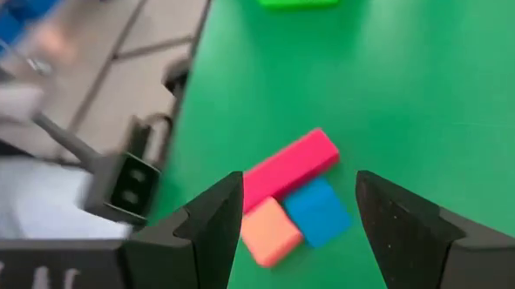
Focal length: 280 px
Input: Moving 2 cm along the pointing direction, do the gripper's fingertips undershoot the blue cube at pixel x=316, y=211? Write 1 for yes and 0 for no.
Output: 1
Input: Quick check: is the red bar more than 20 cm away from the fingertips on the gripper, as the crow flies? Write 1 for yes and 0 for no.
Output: 0
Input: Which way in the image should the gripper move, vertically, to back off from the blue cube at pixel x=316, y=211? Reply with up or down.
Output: Up
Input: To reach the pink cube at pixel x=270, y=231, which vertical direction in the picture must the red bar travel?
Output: Down
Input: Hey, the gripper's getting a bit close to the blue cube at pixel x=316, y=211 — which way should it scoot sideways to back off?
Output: Left
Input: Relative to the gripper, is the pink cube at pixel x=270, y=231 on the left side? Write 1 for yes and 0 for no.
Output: 1
